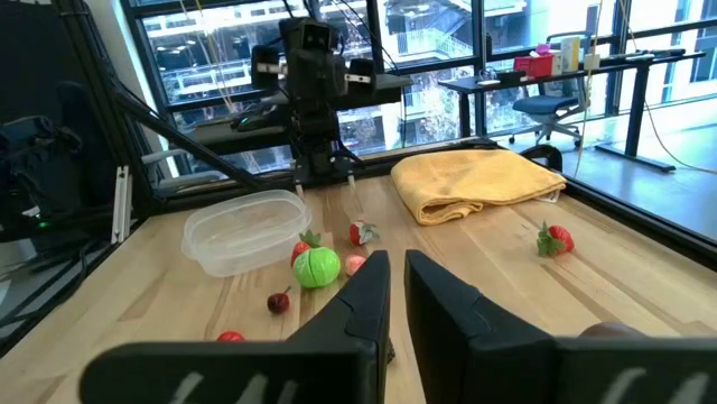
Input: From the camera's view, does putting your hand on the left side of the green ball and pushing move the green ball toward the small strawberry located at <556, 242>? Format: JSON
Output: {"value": "yes"}
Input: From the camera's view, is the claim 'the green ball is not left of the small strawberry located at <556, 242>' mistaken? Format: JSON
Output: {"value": "yes"}
